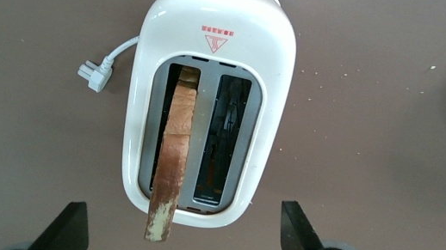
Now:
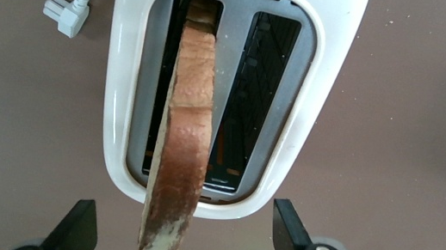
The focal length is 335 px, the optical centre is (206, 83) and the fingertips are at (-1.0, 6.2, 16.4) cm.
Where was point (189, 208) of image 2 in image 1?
[175, 194]
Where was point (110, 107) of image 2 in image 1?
[127, 141]
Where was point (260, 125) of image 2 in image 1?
[232, 152]
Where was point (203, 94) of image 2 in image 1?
[185, 126]
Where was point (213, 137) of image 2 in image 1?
[200, 161]
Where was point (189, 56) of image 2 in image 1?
[178, 103]
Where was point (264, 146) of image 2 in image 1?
[236, 167]
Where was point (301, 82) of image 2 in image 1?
[255, 119]
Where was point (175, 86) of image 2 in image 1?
[167, 121]
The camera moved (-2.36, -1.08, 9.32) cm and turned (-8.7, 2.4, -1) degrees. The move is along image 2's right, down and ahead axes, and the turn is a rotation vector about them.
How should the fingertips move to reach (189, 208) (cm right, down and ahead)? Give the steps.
Same point in image 1: (175, 194)
Lens distortion: small
Without the rotation = (175, 194) rotated by (8.7, -2.4, 1) degrees = (161, 140)
Parallax in y = 140 - 208 = -68 px
Pixels from centre = 140 - 83 = 57 px
Depth = (focal length * move down - pixels from centre * move ahead) / parallax = (335 * (-1.08) - 57 * 9.32) / (-68) = (-361.8 - 531.24) / (-68) = -893.04 / (-68) = 13.1 cm
Right of the camera = (x - centre x) * depth / focal length = (189 - 206) * 13.1 / 335 = -0.7 cm
Down from the camera = (y - centre y) * depth / focal length = (208 - 83) * 13.1 / 335 = 4.9 cm
Offset = (right, down, depth) - fingertips = (-0.7, 4.9, 13.1) - (-1.0, 6.2, 16.4) = (0.3, -1.3, -3.3) cm
Between the fingers? maybe
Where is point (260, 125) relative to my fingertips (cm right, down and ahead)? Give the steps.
Same point in image 1: (232, 152)
Lens distortion: small
Without the rotation = (232, 152) rotated by (8.7, -2.4, 1) degrees = (217, 100)
Parallax in x = 217 - 260 = -43 px
Pixels from centre = 217 - 206 = 11 px
Depth = (focal length * move right - pixels from centre * move ahead) / parallax = (335 * (-2.36) - 11 * 9.32) / (-43) = (-790.6 - 102.52) / (-43) = -893.12 / (-43) = 20.8 cm
Right of the camera = (x - centre x) * depth / focal length = (260 - 206) * 20.8 / 335 = 3.4 cm
Down from the camera = (y - centre y) * depth / focal length = (125 - 83) * 20.8 / 335 = 2.6 cm
Offset = (right, down, depth) - fingertips = (3.4, 2.6, 20.8) - (-1.0, 6.2, 16.4) = (4.4, -3.6, 4.4) cm
Between the fingers? no
